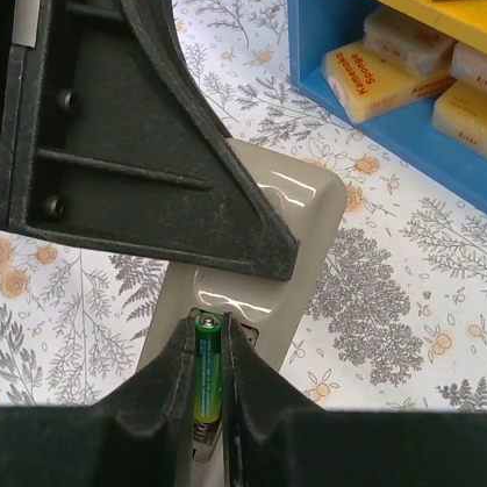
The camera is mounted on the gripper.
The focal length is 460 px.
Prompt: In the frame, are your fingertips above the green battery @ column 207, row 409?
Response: Yes.

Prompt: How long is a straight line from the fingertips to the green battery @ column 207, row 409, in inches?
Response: 1.0 inches.

